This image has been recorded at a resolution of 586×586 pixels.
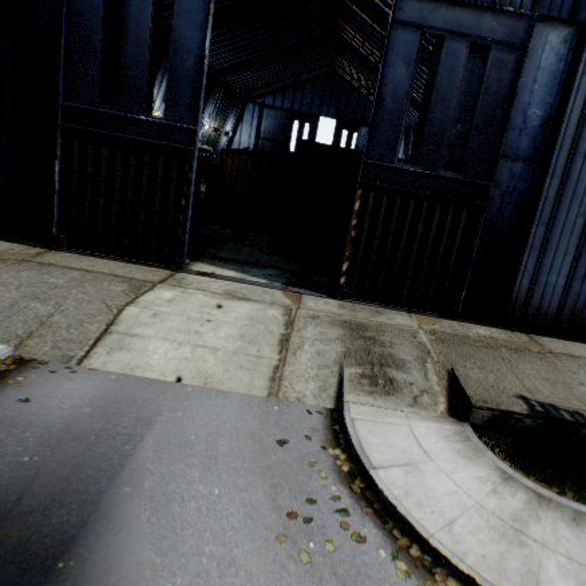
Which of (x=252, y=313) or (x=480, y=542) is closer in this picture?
(x=480, y=542)

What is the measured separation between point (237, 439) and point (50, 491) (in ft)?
10.0

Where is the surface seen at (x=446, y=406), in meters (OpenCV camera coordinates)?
(3.78, 2.75, 10.42)

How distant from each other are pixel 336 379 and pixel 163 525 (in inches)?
208

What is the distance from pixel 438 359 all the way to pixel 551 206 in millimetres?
7401

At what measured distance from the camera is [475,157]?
45.3 feet

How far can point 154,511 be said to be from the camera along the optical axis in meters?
6.96

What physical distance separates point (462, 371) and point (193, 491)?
294 inches

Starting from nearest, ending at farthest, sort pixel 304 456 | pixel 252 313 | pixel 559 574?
pixel 559 574 < pixel 304 456 < pixel 252 313

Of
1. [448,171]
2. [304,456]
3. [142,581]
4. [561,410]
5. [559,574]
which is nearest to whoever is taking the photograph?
[142,581]

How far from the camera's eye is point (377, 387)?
10.7 metres

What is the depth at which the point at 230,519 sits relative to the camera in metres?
6.97

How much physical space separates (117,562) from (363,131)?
191ft

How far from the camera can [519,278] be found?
15.1m

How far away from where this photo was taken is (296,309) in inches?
553

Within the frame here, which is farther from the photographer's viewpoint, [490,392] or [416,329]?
[416,329]

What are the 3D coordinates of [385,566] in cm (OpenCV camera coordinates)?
(139, 397, 650)

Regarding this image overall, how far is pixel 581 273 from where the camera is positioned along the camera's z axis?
48.5 ft

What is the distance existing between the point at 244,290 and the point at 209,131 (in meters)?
40.0

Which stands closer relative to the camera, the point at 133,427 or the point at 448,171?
the point at 133,427

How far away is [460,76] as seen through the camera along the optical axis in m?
13.1

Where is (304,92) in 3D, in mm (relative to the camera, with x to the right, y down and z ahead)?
(1651, -27435, 56660)

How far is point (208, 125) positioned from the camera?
157 ft
